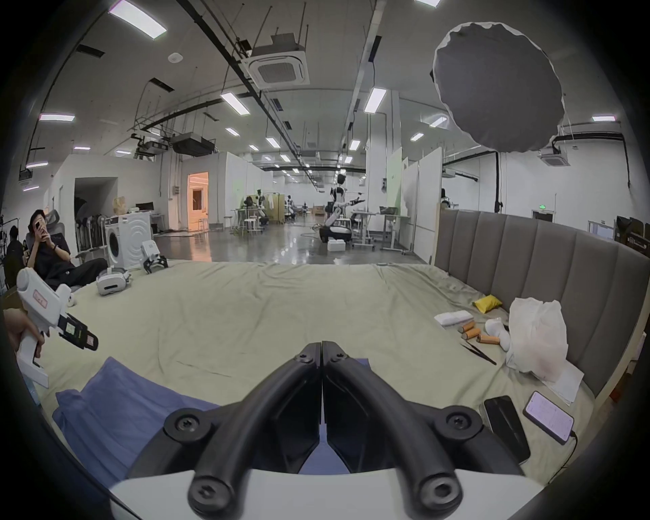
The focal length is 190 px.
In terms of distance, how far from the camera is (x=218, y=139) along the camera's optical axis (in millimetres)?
5709

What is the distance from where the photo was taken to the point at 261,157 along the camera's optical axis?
22.107ft

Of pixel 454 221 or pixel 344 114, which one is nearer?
pixel 454 221

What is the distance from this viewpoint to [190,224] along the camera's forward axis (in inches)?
240.95

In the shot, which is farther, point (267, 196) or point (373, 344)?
point (267, 196)

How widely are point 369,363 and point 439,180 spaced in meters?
2.673

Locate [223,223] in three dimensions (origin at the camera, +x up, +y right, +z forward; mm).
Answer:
(1316, -3675, 6234)

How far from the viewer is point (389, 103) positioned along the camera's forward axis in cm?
470.1

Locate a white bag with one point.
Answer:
[534, 334]

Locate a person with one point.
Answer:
(46,252)

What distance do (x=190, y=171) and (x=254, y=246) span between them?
5.207 metres

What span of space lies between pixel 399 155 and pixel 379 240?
2.146 meters

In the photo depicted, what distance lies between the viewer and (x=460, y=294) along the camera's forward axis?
65.2 cm

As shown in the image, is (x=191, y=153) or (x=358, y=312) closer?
(x=358, y=312)

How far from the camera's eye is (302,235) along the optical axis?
518.8 centimetres

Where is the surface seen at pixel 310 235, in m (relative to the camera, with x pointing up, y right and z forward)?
(0.666, -0.402, 5.072)

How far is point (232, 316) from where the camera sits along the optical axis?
51.0 cm

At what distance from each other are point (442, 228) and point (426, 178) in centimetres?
226.7

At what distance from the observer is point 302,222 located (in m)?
6.615

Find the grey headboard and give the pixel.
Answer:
[527,261]
